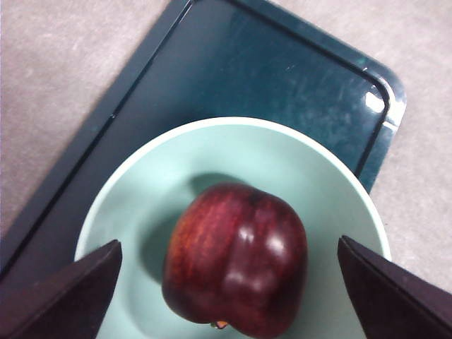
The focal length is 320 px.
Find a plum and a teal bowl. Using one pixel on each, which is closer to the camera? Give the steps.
Plum: at (236, 261), depth ≈ 13.1 cm
Teal bowl: at (212, 152), depth ≈ 16.3 cm
Compare the depths: 13.1 < 16.3
Closer: plum
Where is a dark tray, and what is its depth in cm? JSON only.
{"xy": [247, 64], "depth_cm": 20.7}
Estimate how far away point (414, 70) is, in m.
0.223
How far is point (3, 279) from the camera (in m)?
0.164
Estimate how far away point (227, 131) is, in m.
0.149
